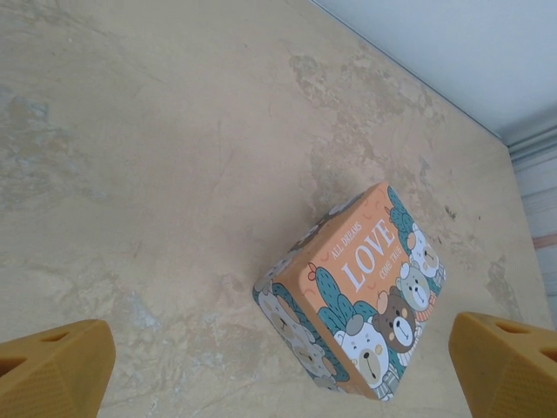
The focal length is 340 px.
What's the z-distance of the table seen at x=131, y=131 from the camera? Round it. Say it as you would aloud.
thirty centimetres
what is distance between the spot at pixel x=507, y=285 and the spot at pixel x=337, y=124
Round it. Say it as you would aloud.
forty-four centimetres
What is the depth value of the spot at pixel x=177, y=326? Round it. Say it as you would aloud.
twenty-seven centimetres
